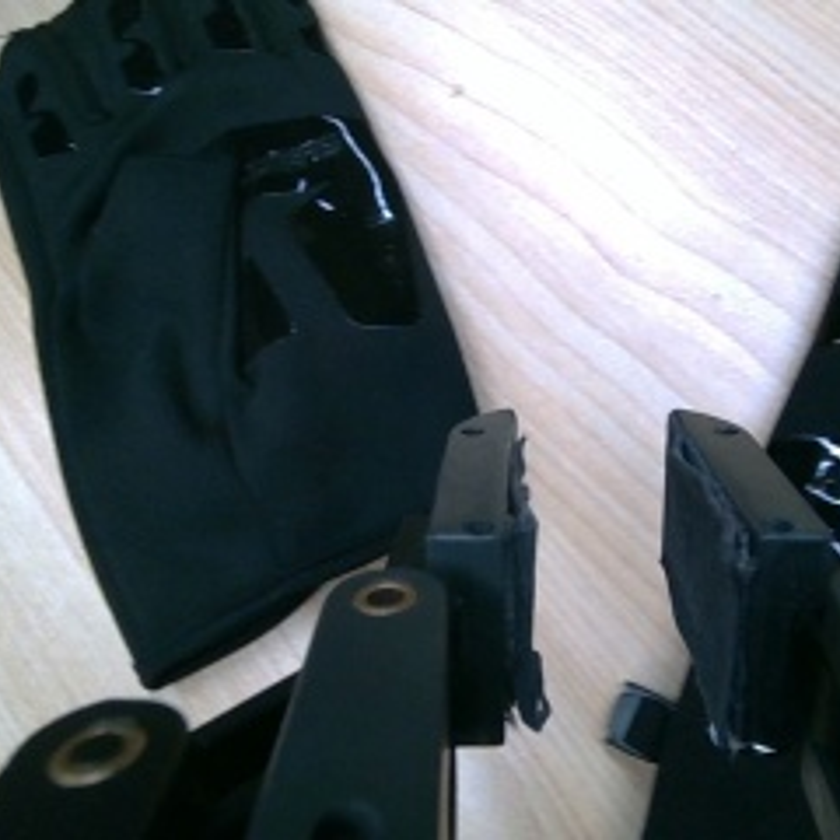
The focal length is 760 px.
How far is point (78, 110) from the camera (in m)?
0.202
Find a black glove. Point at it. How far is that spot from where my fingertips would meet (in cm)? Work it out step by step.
Where the fingertips would meet: at (587, 463), depth ≈ 11.2 cm
Black glove: at (257, 390), depth ≈ 17.9 cm
Ahead = object depth − fingertip depth = 17.9 − 11.2 = 6.7 cm
Right of the fingertips ≈ -7.2 cm
Down from the fingertips ≈ -1.3 cm
Straight-line distance = √(ahead² + right² + down²) = √(6.7² + (-7.2)² + (-1.3)²) = 9.9 cm
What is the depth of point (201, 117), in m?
0.201
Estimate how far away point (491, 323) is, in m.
0.190
